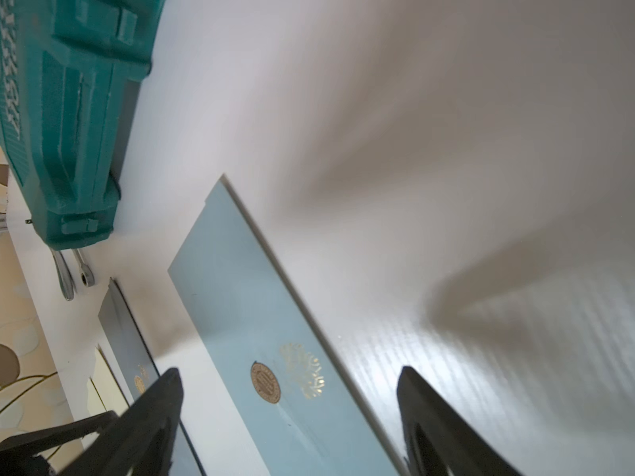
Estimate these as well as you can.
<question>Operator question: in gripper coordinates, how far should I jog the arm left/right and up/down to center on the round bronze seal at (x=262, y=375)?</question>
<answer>Left 1.7cm, then down 7.2cm.</answer>
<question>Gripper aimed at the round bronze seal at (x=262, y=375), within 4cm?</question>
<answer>No.</answer>
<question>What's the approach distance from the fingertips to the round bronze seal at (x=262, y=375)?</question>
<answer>5.8cm.</answer>
